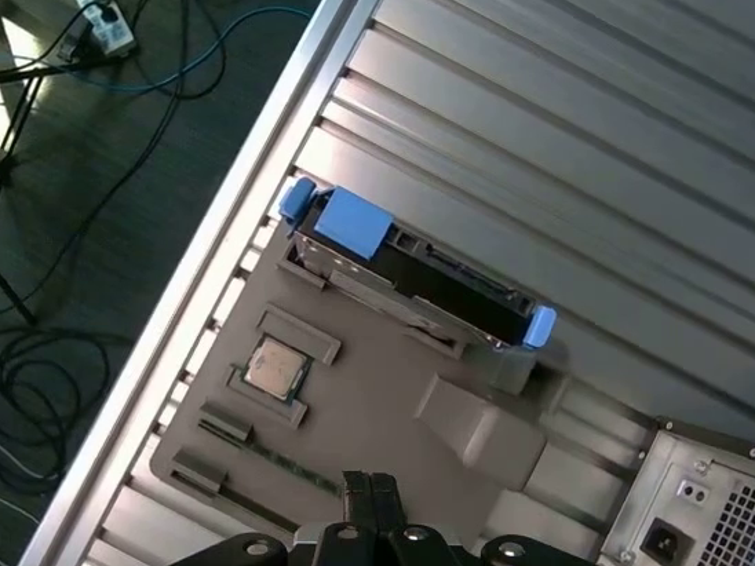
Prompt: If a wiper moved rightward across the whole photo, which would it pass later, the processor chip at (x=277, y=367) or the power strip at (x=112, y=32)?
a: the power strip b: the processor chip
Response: b

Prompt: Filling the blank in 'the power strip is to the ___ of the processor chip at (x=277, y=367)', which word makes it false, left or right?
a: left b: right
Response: b

